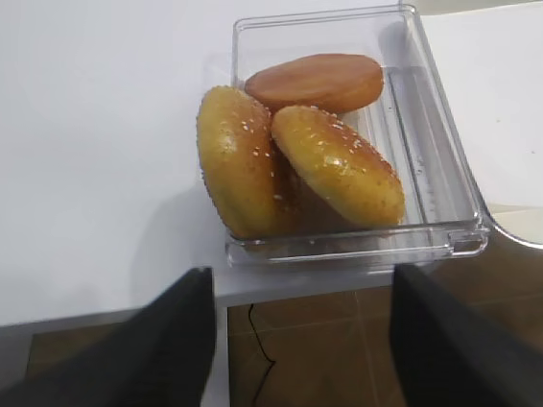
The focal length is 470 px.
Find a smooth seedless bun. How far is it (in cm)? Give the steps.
Pixel: (314, 81)
Edges: (246, 83), (383, 83)
Span in pixels = 383 - 246 = 137 px
Actual span ≈ 9.6 cm
Depth = focal length × actual span / span in pixels = 470 × 9.6 / 137 = 32.9 cm
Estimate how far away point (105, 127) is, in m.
0.366
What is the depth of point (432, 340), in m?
0.090
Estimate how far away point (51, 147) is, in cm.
35.7
